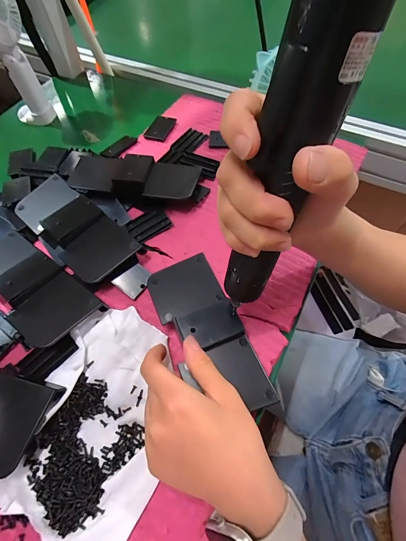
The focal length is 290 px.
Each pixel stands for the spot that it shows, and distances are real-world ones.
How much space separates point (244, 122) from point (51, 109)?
0.494 metres

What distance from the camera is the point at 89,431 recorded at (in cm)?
25.7

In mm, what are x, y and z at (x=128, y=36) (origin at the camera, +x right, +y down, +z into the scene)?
(-304, -949, 1175)

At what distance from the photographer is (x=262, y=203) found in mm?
156

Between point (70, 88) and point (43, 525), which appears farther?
point (70, 88)

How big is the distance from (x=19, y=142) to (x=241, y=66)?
1096mm

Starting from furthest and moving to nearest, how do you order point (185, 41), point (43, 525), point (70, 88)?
point (185, 41), point (70, 88), point (43, 525)

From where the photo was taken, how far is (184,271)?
31.6 cm

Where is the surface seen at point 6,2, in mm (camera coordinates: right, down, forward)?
(-262, -359, 386)

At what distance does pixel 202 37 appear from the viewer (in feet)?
3.767

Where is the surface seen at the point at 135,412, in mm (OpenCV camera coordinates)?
(-61, 128, 261)

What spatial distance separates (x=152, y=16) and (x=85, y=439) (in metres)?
1.388

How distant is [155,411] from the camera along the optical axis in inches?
8.14

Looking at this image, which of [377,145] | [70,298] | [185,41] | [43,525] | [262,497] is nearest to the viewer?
[262,497]

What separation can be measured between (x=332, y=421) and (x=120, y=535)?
344 millimetres

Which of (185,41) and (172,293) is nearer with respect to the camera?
(172,293)

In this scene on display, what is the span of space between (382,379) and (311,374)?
111 millimetres

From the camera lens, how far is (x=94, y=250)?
0.330 m

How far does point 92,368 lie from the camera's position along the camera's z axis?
28.3 centimetres

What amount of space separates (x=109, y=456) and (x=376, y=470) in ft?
0.983

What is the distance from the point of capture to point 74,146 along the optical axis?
467 mm

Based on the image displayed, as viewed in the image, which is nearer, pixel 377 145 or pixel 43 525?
pixel 43 525

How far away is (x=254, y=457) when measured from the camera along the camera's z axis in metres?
0.202
